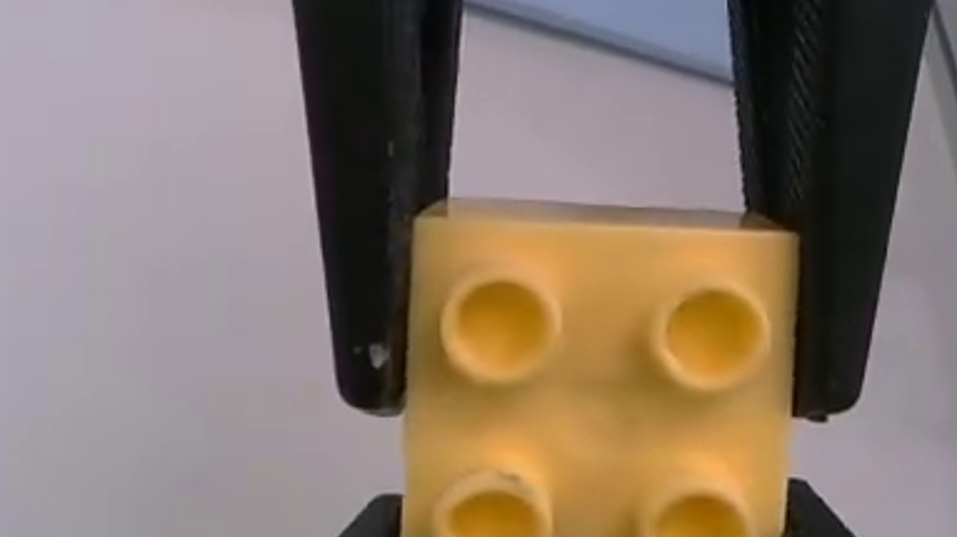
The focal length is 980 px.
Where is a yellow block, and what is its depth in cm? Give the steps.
Location: (598, 440)
Endpoints: (404, 440), (788, 459)
Apparent size = sqrt((788 - 404)^2 + (459 - 440)^2) = 384 px
Actual size: about 3.1 cm
Depth = focal length * actual size / apparent size = 980 * 3.1 / 384 = 7.9 cm
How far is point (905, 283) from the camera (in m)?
0.46
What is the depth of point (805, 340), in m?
0.08
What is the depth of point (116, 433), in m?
0.30
